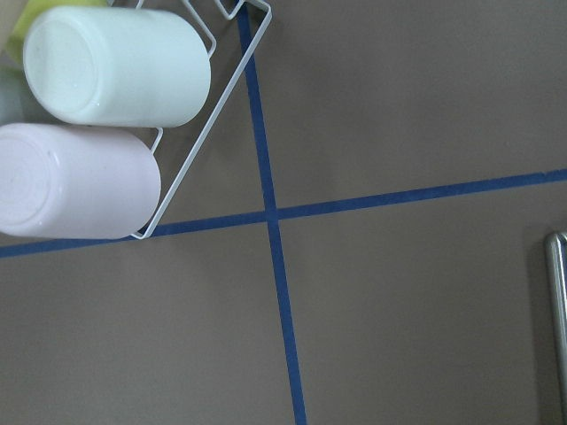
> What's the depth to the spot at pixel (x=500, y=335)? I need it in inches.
approximately 14.0 in
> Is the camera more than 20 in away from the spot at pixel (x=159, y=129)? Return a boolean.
false
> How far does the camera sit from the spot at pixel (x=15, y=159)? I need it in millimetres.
approximately 202 mm
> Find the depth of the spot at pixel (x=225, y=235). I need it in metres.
approximately 0.364 m
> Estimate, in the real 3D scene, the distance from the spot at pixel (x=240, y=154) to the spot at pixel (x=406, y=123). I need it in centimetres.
approximately 14.6 cm
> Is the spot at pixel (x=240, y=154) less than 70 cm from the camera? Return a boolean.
true
